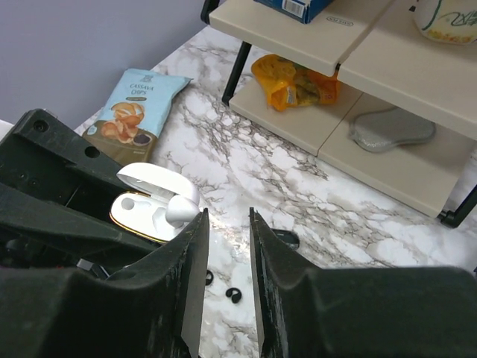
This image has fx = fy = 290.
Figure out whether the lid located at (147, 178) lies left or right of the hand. For alignment with the lid located at (147, 178), the direction of travel is left.
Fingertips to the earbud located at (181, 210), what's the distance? Measured at the fingertips, my distance to the earbud located at (181, 210) is 0.028 m.
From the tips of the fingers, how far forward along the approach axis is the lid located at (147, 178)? The fingertips would come level with the lid located at (147, 178) after a forward move of 0.029 m.
